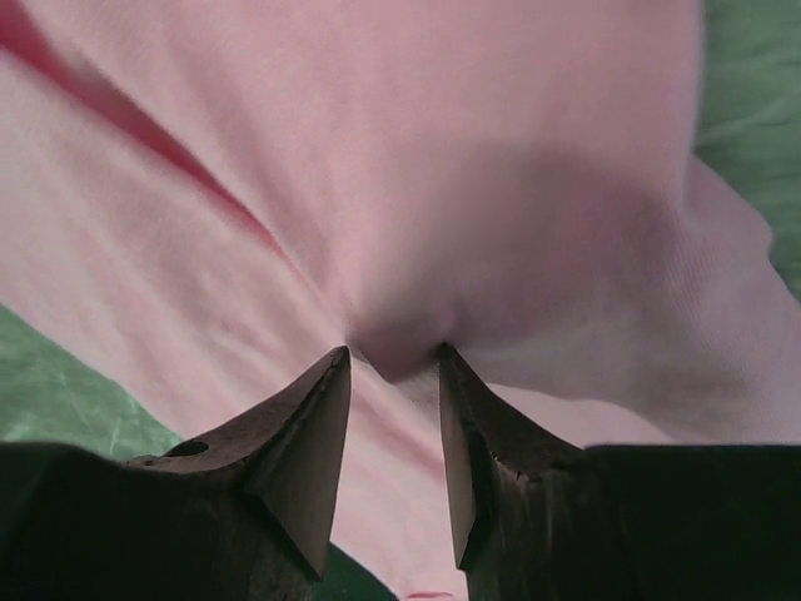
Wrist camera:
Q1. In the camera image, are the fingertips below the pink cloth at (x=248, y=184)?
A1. yes

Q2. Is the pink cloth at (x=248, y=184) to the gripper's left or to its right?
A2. left

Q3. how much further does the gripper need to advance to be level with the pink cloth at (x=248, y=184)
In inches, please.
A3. 0.8

